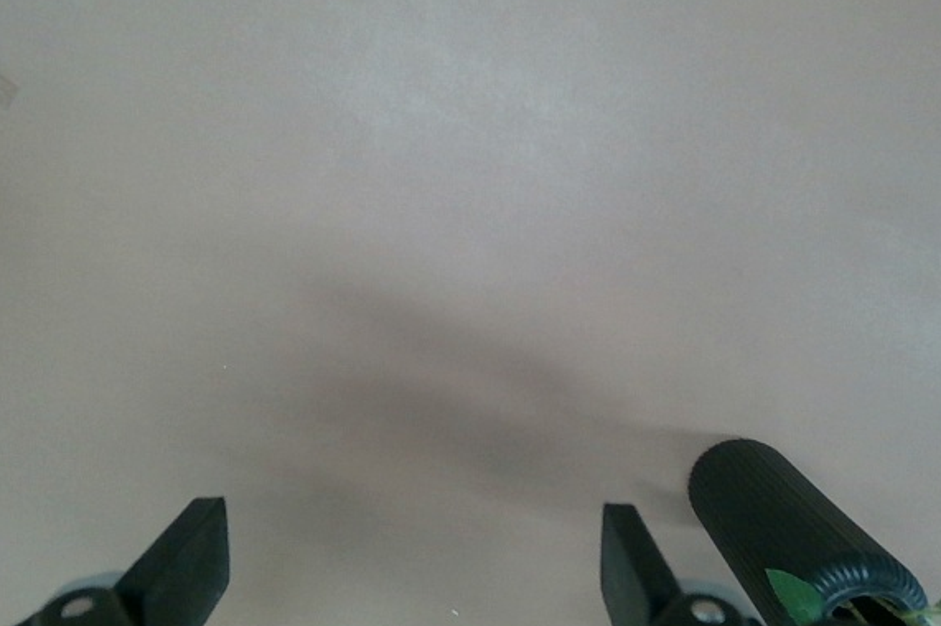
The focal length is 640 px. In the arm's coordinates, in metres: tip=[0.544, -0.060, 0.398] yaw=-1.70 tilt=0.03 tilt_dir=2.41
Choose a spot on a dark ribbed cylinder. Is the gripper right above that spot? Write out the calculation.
Dark ribbed cylinder: at (763, 513)
Where the gripper would land: (452, 289)
Offset right in the picture ≈ 0.231 m
Offset up in the picture ≈ -0.154 m
Picture right, in the arm's axes = (cos(yaw), sin(yaw)) = (cos(-1.70), sin(-1.70)) = (-0.129, -0.992)
Picture up, in the arm's axes = (-sin(yaw), cos(yaw)) = (0.992, -0.129)
Move = offset right × picture right + offset up × picture up = 0.231 × (-0.129, -0.992) + (-0.154) × (0.992, -0.129) = (-0.183, -0.209) m
Target = tip + move = (0.544, -0.060) + (-0.183, -0.209) = (0.361, -0.269) m
Distance to move = √((-0.183)² + (-0.209)²) = 0.278 m
Lined up (within 0.02 m)? 0.278 ≥ 0.02, so no
